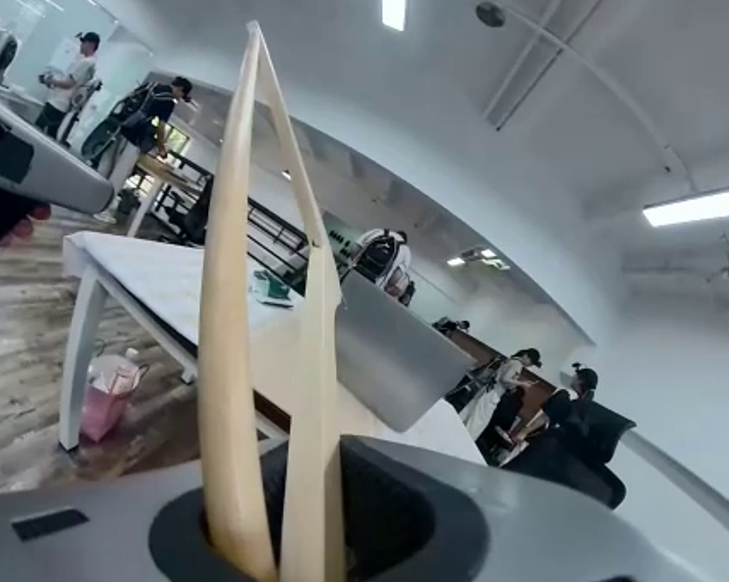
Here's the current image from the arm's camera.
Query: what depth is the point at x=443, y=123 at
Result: 2.98m
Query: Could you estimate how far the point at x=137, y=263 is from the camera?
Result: 0.44m
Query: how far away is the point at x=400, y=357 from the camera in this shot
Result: 0.58m
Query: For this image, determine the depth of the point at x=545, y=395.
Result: 3.37m
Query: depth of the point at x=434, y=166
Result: 3.02m
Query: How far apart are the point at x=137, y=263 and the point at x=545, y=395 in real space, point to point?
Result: 4.63m
